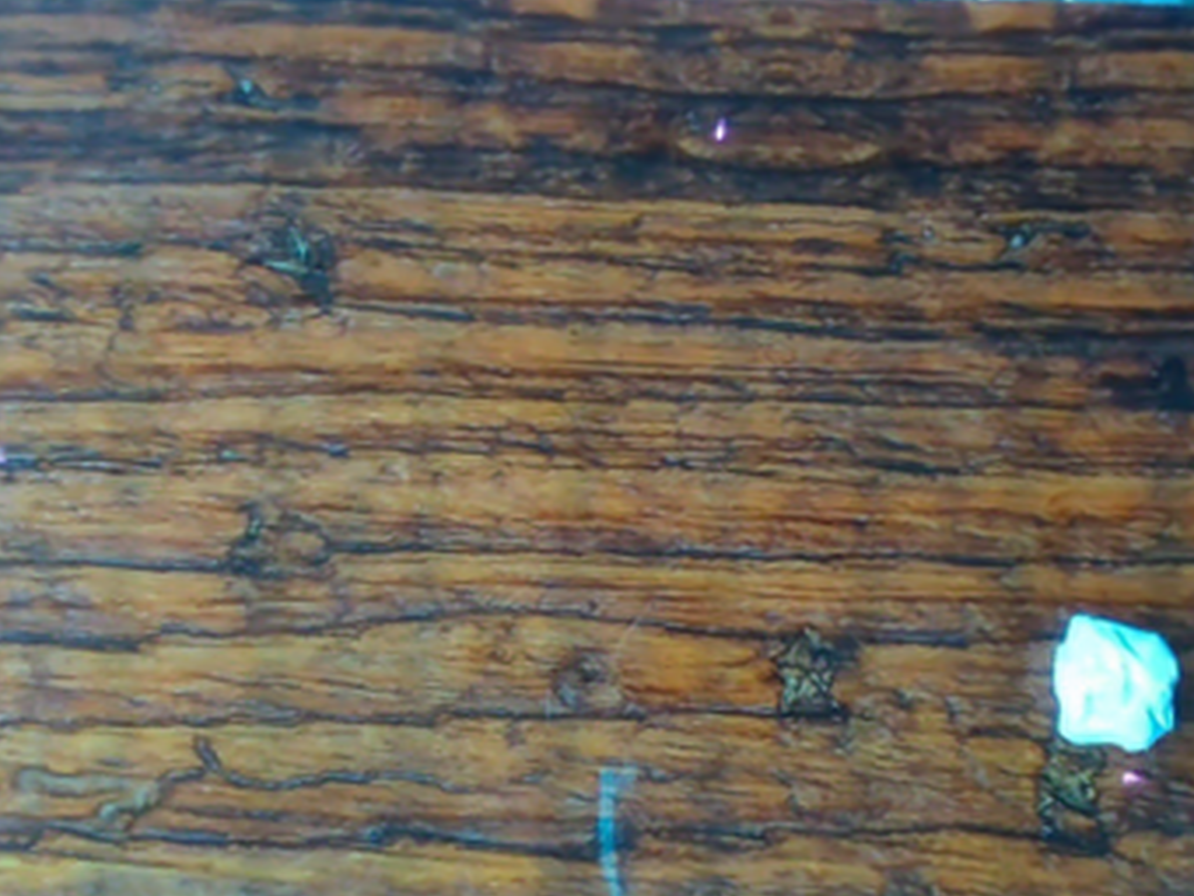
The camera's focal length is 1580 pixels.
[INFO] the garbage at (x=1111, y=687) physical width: 3 cm.
